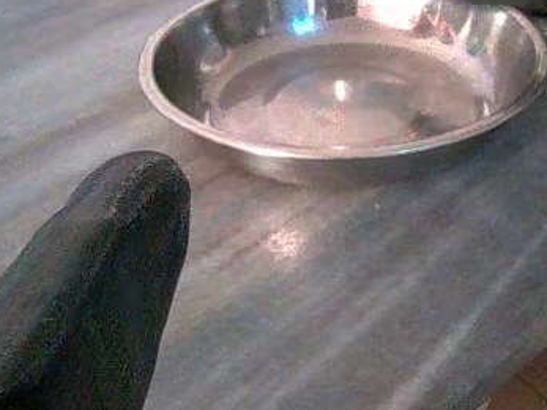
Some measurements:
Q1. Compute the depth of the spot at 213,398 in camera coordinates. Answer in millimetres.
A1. 163

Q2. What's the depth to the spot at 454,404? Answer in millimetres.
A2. 158

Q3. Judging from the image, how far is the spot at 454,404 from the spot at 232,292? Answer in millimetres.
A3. 68

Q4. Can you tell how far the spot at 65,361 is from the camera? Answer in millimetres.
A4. 66

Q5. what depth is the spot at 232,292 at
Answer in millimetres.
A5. 189

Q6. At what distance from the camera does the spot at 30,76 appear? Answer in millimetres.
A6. 308

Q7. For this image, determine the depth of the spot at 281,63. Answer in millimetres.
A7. 290

